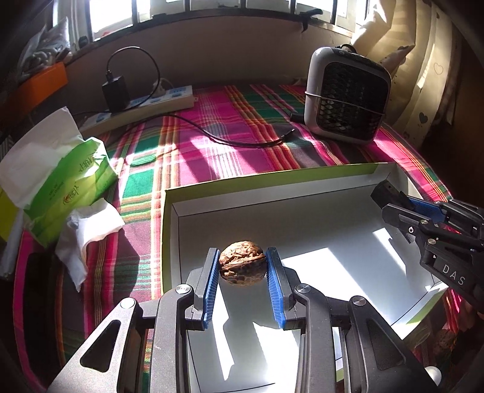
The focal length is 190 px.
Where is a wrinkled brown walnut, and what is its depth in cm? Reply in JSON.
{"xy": [242, 264], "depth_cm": 10.0}
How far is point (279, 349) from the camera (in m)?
0.092
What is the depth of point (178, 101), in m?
0.280
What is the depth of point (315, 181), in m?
0.153
